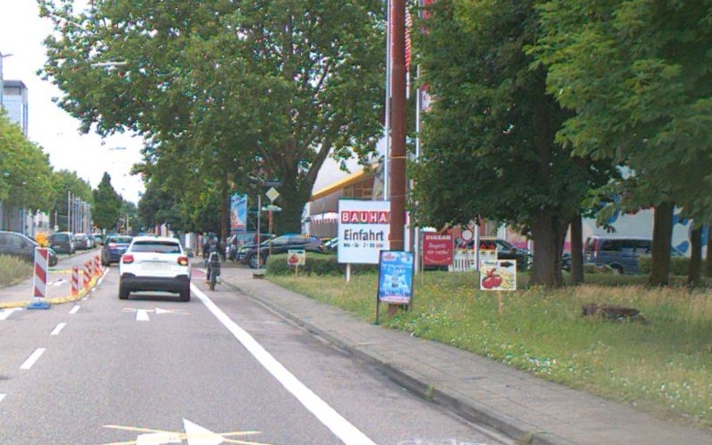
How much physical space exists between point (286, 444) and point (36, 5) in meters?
66.4

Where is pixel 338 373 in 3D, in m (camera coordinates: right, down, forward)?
(-0.23, 1.83, 18.39)

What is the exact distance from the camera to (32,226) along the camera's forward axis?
30.8m

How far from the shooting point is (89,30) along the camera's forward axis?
77.5 meters

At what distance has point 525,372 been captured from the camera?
1716 centimetres

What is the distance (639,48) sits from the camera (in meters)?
21.2

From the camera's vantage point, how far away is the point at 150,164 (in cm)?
7856

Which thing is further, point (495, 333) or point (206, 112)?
point (206, 112)

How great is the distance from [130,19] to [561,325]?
50624 millimetres

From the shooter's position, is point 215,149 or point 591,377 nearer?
point 591,377

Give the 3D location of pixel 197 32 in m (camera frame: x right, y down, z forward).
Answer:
(-7.73, -8.82, 69.94)

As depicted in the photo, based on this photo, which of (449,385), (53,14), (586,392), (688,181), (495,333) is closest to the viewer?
(586,392)

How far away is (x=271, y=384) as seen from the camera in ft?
54.6

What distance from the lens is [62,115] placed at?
250 feet

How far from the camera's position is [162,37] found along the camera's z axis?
256 ft

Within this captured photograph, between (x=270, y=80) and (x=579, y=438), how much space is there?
61881 millimetres

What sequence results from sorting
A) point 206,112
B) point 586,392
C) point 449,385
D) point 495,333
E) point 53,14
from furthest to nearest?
point 53,14 > point 206,112 > point 495,333 > point 449,385 > point 586,392

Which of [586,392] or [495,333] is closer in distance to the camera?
[586,392]

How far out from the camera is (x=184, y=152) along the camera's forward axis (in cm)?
7907

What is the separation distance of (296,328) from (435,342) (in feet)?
20.4

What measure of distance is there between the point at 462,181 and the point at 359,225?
7.20m

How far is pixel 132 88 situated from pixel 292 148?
980cm

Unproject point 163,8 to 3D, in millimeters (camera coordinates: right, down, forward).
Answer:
(-9624, -10180, 71734)
